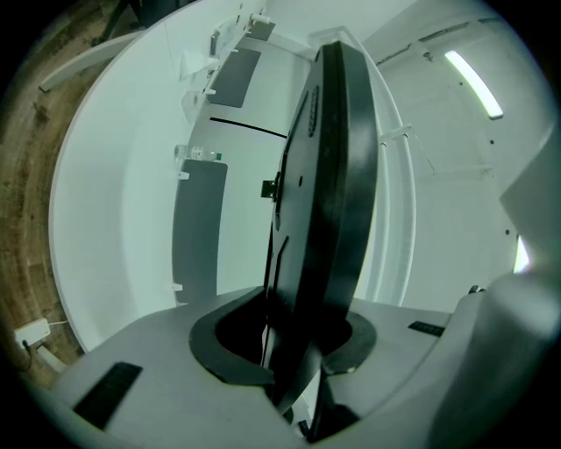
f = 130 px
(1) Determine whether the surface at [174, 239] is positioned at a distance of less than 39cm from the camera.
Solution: no
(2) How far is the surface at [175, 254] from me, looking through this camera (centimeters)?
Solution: The camera is 59.4cm from the surface at [175, 254].
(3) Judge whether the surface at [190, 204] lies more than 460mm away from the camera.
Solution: yes
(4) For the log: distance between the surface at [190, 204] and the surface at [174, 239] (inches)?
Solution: Around 8.1in, point to point.
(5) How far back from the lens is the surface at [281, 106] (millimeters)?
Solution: Depth: 1131mm.
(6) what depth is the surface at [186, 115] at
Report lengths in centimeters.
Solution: 47.5cm from the camera.
